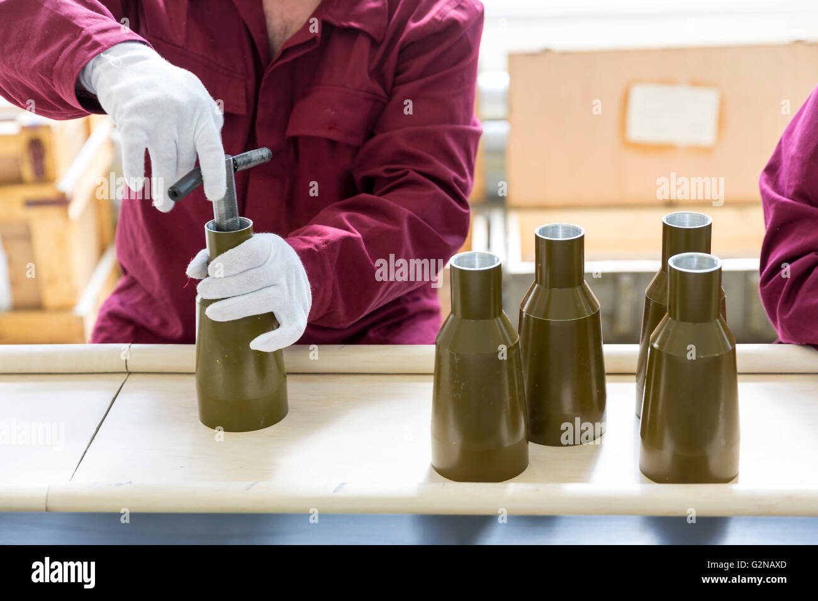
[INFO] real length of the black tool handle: 9.6 centimeters
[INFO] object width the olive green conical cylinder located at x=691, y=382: 7.4 centimeters
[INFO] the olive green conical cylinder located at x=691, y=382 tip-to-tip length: 18.5 centimeters
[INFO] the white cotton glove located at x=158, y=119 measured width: 9.2 centimeters
